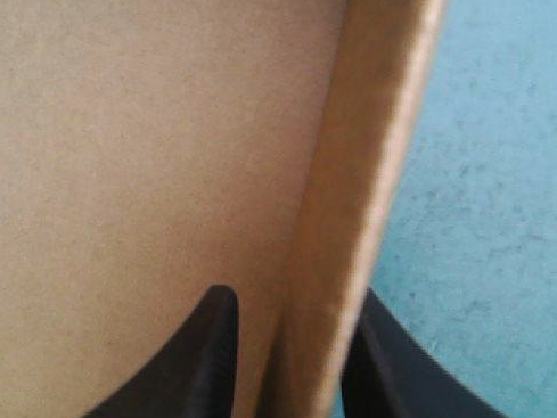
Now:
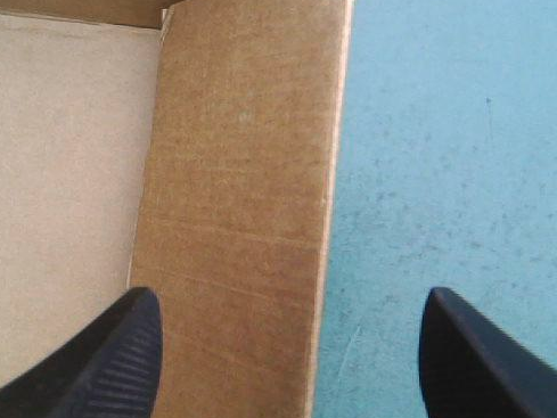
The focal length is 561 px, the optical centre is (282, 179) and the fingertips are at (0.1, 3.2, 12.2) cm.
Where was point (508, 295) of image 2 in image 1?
out of view
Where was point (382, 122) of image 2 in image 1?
[467, 69]
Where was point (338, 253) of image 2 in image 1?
[406, 247]
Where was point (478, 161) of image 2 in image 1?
out of view
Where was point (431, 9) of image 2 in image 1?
out of view
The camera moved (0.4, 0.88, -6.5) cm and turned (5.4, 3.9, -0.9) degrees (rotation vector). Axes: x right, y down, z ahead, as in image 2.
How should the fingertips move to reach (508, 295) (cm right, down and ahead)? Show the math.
Same point in image 1: out of view, so can't triangulate
Depth ≈ 27.1 cm
Right of the camera ≈ 10.8 cm
Down from the camera ≈ 5.5 cm
Offset = (right, down, depth) − fingertips = (10.8, 5.5, 27.1) − (0.1, 3.2, 12.2) = (10.7, 2.3, 14.9) cm
Would closing now pinch that exact spot? no
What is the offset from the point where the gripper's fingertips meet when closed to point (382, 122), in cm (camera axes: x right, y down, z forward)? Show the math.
Same point in image 1: (467, 69)
Lens distortion: small
Corrected for the turn = (467, 69) rotated by (-5.4, -3.9, 0.9) degrees = (425, 127)
Disparity in x = 425 − 382 = 43 px
Pixels from centre = 425 − 282 = 143 px
Depth = (focal length × move right − pixels from centre × move ahead) ÷ disparity = (561 × 0.4 − 143 × (-6.5)) ÷ 43 = (224.4 − (-929.5)) ÷ 43 = 1153.9 ÷ 43 = 26.8 cm
Right of the camera = (x − centre x) × depth ÷ focal length = (382 − 282) × 26.8 ÷ 561 = 4.8 cm
Down from the camera = (y − centre y) × depth ÷ focal length = (122 − 179) × 26.8 ÷ 561 = -2.7 cm
Offset = (right, down, depth) − fingertips = (4.8, -2.7, 26.8) − (0.1, 3.2, 12.2) = (4.7, -5.9, 14.6) cm
Would closing now pinch that exact spot? no
